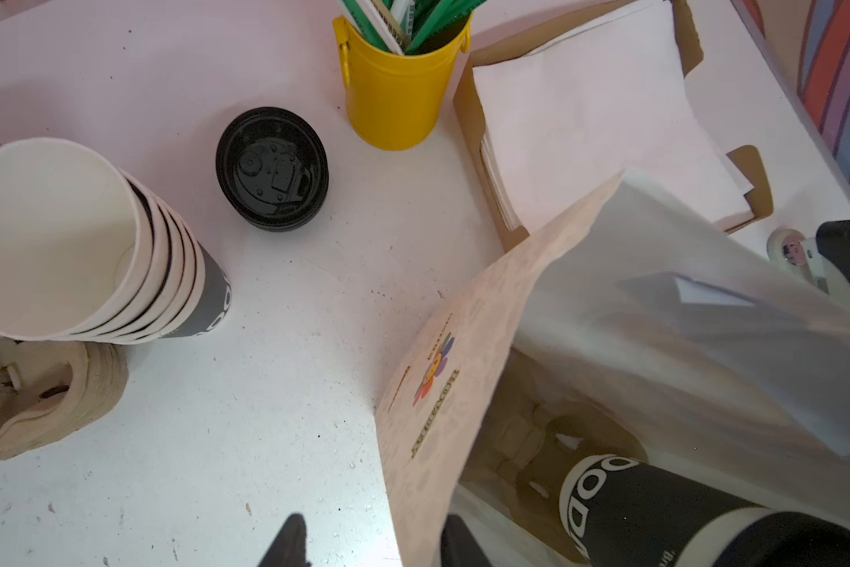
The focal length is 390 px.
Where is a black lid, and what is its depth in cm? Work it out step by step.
Position in the image: (271, 157)
Opposite edges: (217, 177), (326, 161)
Apparent span = sqrt((326 - 217)^2 + (177 - 161)^2) = 110 px
Real span: about 9.1 cm
Distance from the camera = focal length * real span / apparent span = 390 * 9.1 / 110 = 32.3 cm
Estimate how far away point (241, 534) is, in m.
0.33
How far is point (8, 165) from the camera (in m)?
0.18
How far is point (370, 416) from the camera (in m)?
0.35
